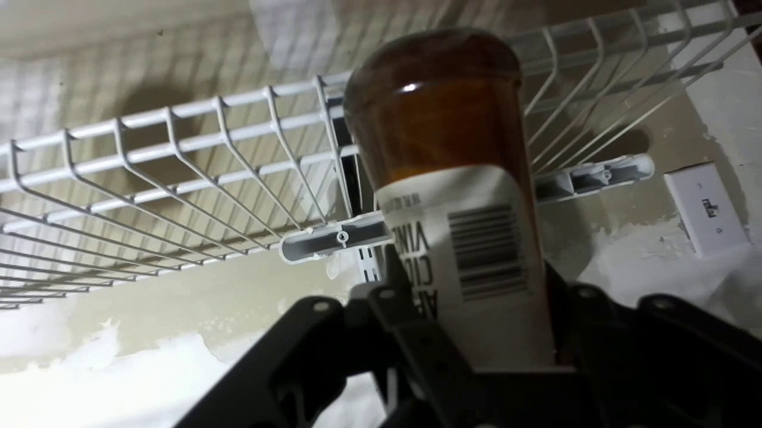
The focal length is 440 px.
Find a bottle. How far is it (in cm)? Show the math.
Pixel: (432, 104)
Edges: (382, 212), (533, 194)
Apparent size = sqrt((533 - 382)^2 + (212 - 194)^2) = 152 px
Actual size ≈ 4.8 cm
Distance from the camera = focal length * actual size / apparent size = 440 * 4.8 / 152 = 13.9 cm
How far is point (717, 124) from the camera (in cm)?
58.3
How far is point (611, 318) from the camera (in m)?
0.109
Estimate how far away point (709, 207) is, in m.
0.551
